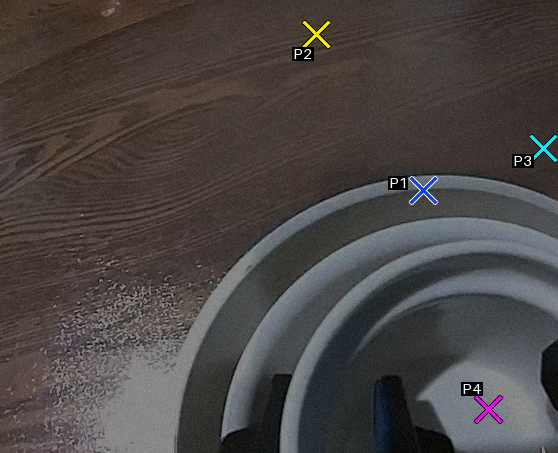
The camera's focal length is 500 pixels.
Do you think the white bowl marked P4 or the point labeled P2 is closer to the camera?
the white bowl marked P4

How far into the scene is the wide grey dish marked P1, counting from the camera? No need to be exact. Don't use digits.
five inches

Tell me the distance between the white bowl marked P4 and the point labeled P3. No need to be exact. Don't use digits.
six inches

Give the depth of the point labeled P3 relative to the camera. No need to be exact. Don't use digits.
eight inches

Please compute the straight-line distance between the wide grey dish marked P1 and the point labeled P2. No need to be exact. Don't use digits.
six inches

